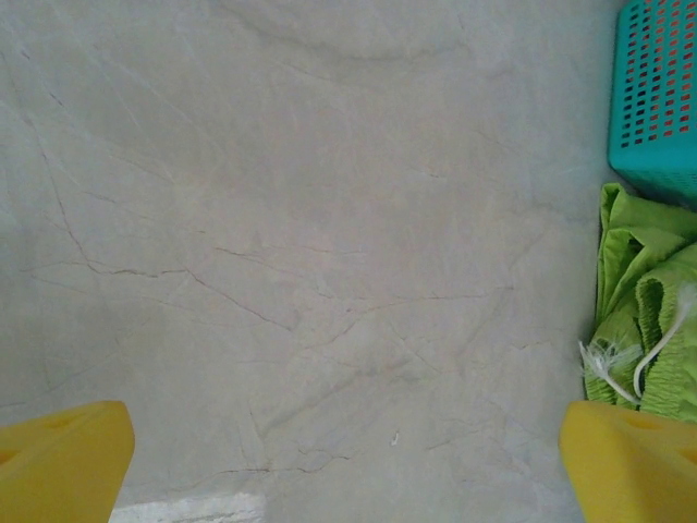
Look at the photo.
> what's the forward distance to the green shorts @ (643, 294) from the fingertips along the gripper's axis
Give it in m. Number only.
0.293
> I need to line up with the green shorts @ (643, 294). How far sideways? Give it in m. Number only. Count left as positive.
-0.297
